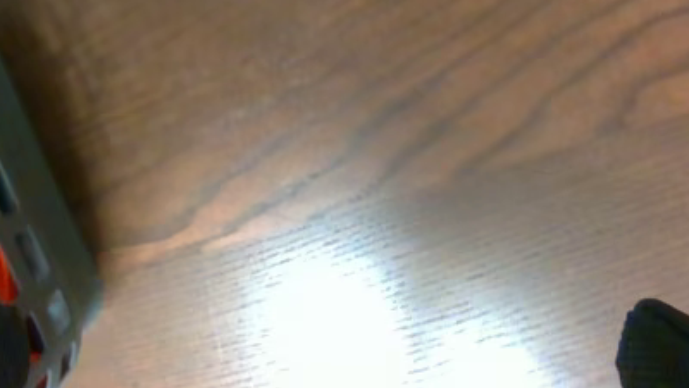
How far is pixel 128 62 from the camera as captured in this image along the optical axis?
284mm

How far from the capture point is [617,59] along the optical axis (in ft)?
0.805

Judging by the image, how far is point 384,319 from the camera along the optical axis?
1.005 ft

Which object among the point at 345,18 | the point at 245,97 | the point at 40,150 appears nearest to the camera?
the point at 345,18

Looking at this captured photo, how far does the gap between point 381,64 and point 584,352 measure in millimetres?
178

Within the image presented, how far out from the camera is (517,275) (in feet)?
0.936

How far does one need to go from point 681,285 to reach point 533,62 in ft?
0.421

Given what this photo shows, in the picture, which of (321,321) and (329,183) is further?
(321,321)

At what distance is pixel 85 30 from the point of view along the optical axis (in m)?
0.282

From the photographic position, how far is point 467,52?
255mm

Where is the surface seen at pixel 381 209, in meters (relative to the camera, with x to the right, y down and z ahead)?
(0.019, 0.007, 0.286)

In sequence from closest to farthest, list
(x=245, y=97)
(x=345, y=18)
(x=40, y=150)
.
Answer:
(x=345, y=18), (x=245, y=97), (x=40, y=150)

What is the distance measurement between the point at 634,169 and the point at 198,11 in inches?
8.68

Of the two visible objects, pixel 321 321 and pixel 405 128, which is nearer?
pixel 405 128

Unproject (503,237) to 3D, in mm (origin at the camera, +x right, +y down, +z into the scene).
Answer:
(78, 21, 280)

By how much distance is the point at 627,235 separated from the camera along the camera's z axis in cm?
27.0

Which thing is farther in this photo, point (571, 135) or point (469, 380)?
point (469, 380)

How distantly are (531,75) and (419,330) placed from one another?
0.143m

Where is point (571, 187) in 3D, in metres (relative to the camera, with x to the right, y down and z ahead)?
(0.106, -0.004, 0.267)

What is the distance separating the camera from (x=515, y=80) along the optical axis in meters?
0.255

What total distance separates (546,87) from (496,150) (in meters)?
0.037

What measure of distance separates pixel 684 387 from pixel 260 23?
232mm

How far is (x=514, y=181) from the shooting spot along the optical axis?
0.888 feet
